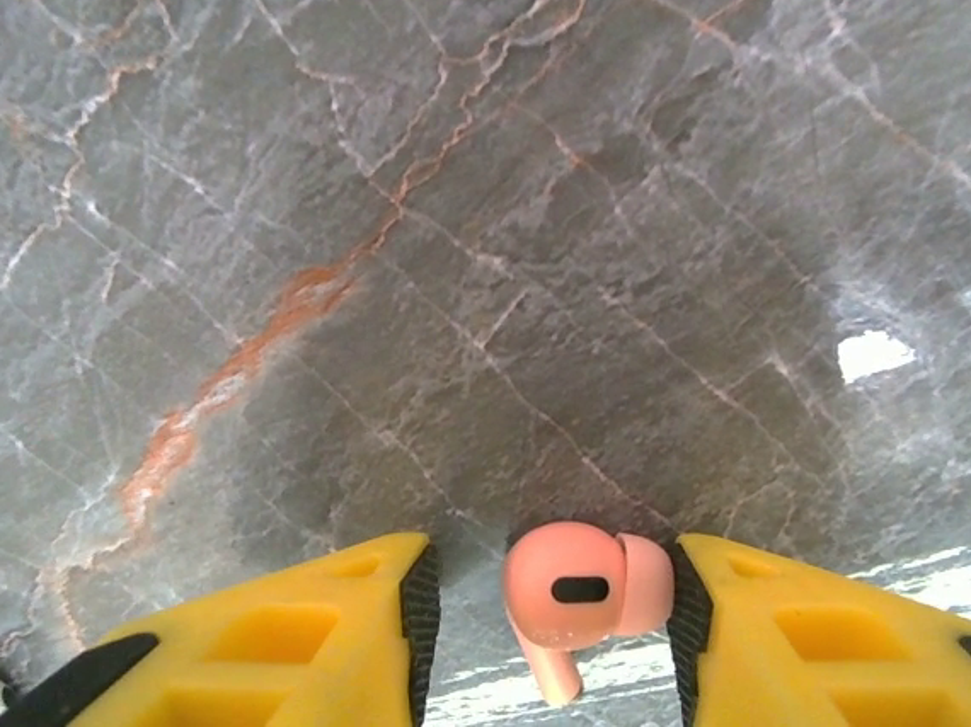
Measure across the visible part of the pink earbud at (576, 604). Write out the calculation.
Real size ≈ 2.2 cm
Edges: (514, 632), (670, 563)
Size in the image = √((670 - 514)² + (632 - 563)²) = 171 px
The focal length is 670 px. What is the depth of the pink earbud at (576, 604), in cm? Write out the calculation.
Depth = focal length · real size / size in the image = 670 · 2.2 / 171 = 8.6 cm
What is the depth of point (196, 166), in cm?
7.7
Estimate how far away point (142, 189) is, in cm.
7.9
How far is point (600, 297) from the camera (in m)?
0.08
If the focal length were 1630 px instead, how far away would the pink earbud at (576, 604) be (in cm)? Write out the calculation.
Depth = focal length · real size / size in the image = 1630 · 2.2 / 171 = 21.0 cm
